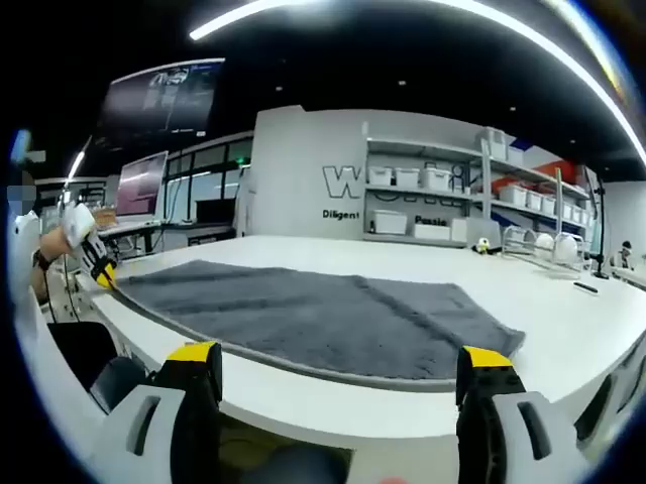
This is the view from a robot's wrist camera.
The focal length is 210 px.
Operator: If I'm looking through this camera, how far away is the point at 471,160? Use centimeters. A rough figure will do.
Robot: 226
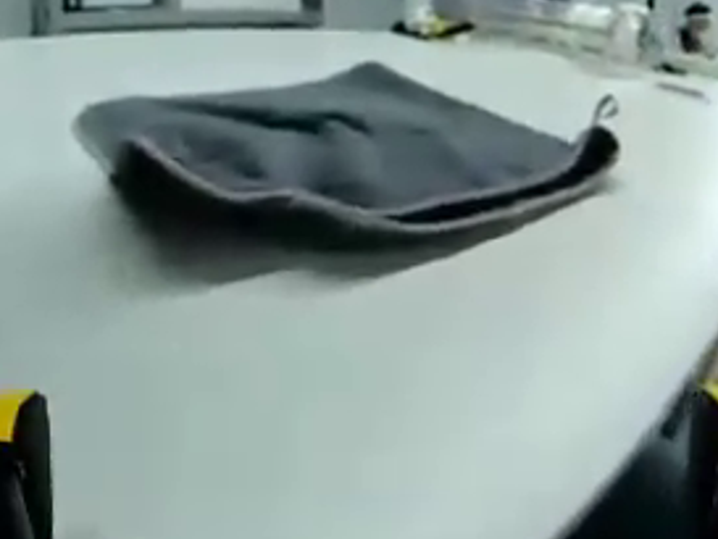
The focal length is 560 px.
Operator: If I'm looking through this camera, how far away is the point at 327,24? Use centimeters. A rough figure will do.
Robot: 229
